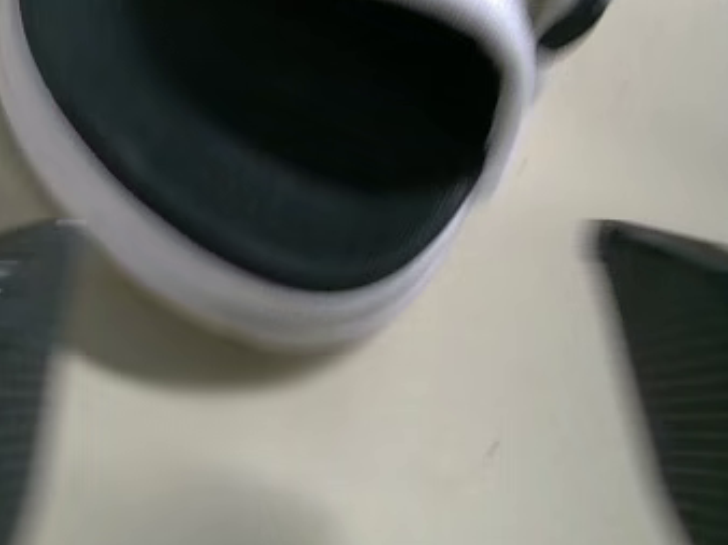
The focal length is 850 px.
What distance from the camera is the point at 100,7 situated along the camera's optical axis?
0.397ft

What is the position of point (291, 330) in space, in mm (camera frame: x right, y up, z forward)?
(-10, -8, 118)

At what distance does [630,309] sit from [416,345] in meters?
0.047

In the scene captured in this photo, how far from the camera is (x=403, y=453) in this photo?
130mm

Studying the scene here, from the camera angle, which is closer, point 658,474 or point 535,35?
point 658,474

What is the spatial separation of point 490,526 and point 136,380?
0.056 meters

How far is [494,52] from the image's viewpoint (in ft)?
0.403

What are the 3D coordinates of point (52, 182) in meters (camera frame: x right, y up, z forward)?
(-0.044, 0.013, 0.116)

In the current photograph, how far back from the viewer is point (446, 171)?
13.2cm

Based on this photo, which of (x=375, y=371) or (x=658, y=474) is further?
(x=375, y=371)

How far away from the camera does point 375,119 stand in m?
0.131

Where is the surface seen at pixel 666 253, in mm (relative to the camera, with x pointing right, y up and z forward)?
(32, 2, 93)

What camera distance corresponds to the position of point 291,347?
0.130 m

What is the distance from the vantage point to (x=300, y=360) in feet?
0.427

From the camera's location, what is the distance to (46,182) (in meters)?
0.116

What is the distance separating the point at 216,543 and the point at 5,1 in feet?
0.274

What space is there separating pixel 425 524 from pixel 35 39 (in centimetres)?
8.9

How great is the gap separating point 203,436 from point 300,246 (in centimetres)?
2.9

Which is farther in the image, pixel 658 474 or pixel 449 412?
pixel 449 412

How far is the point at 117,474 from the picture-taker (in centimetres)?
10.5
